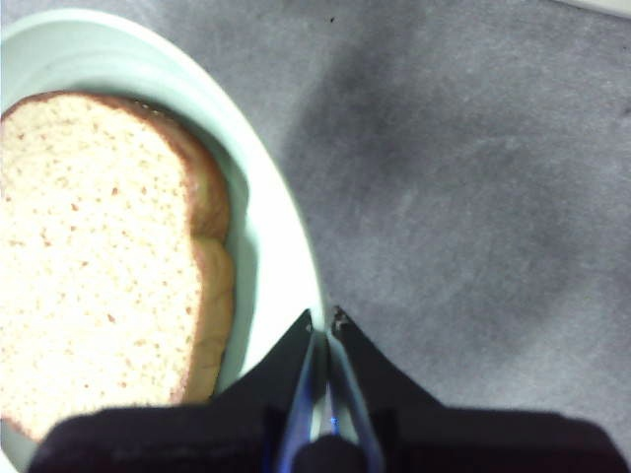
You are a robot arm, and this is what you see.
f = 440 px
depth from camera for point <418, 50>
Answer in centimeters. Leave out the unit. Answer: 27.5
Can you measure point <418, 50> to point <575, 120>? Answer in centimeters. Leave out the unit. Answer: 10.1
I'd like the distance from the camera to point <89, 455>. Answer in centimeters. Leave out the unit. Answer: 5.3
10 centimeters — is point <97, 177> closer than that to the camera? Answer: No
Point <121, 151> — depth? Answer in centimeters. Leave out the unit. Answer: 15.6
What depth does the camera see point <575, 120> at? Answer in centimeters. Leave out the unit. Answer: 23.0
